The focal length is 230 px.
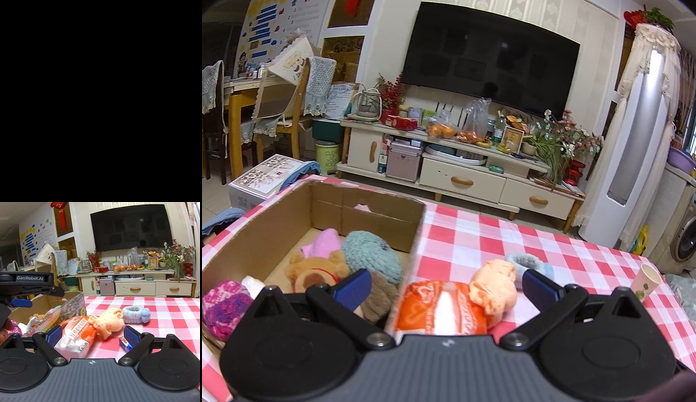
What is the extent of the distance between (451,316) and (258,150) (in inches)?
75.16

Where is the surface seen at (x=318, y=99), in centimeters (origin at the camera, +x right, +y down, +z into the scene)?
(-91.0, -72.3, 133.3)

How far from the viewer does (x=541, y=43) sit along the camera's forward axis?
1.27 m

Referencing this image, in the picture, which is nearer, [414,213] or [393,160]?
[414,213]

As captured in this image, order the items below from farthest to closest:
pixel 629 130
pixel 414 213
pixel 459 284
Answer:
pixel 629 130 > pixel 414 213 > pixel 459 284

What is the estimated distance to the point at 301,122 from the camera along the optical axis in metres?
1.33

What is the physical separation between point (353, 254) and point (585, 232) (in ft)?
5.32

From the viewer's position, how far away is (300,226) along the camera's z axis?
0.34 m

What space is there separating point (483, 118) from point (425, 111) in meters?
0.40

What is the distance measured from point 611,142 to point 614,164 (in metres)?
0.15

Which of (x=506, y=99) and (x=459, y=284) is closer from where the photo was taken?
(x=459, y=284)

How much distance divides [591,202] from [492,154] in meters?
0.78

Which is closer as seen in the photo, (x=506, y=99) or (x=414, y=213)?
(x=414, y=213)

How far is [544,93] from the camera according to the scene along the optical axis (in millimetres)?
1415

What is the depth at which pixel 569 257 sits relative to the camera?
0.49 metres

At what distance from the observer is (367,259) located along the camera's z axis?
0.883 feet

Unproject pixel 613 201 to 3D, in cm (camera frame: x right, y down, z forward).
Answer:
(111.3, -1.9, 129.0)

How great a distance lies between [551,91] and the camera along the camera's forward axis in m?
1.40

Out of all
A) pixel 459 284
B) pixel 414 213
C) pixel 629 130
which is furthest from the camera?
pixel 629 130

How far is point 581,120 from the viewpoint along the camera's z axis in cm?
150.0

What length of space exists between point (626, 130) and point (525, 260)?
55.65 inches

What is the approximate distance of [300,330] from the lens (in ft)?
0.17

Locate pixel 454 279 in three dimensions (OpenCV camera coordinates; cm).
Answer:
(0.9, 12.6, 36.0)
